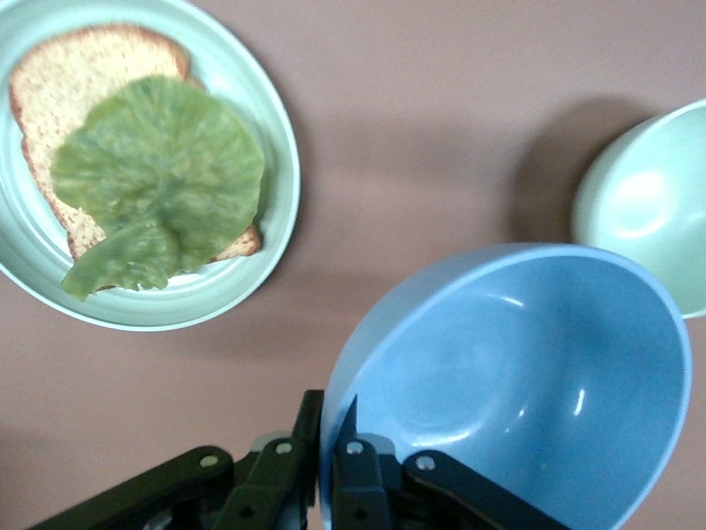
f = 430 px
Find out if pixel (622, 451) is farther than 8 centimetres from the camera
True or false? True.
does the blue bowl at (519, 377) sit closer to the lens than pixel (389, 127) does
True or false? True.
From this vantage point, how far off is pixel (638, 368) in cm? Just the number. 17.0
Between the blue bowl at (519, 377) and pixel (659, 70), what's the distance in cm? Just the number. 23.2
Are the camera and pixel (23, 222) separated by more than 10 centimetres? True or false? True.
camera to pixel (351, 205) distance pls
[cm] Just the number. 29.1
